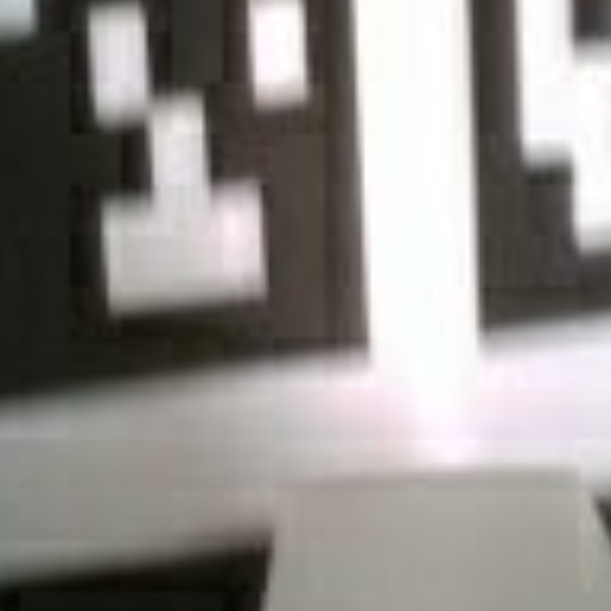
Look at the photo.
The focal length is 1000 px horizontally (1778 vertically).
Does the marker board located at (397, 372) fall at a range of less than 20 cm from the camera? Yes.
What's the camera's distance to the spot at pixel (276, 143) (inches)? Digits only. 5
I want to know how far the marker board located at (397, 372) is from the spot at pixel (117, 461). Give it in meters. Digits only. 0.04
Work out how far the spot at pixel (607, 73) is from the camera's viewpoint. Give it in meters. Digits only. 0.12
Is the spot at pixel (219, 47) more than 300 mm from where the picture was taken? No.
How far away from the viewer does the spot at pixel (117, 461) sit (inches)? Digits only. 5
